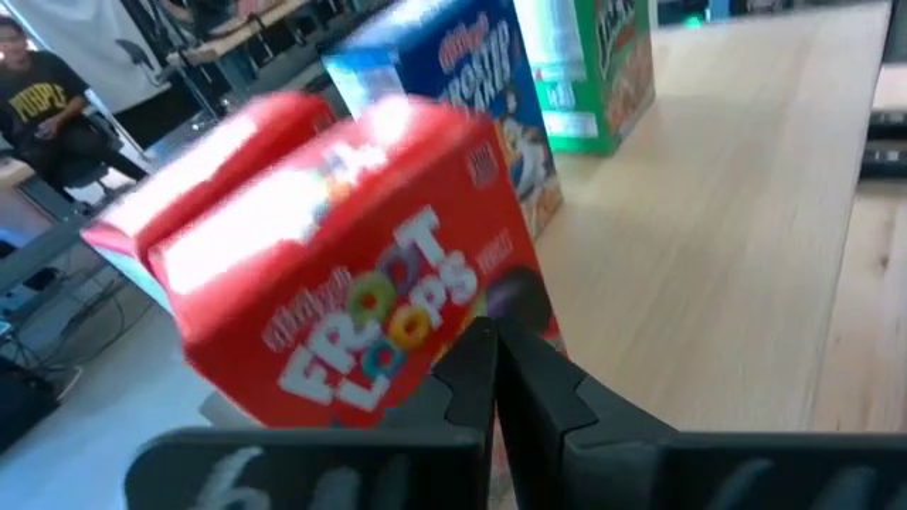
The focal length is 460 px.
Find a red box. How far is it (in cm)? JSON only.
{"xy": [337, 268], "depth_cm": 8.8}
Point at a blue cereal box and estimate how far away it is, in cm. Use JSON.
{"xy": [440, 48], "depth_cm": 16.1}
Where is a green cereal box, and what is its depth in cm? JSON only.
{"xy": [587, 40], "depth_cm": 22.6}
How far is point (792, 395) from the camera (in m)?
0.146
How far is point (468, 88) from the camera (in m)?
0.176
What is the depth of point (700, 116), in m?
0.264
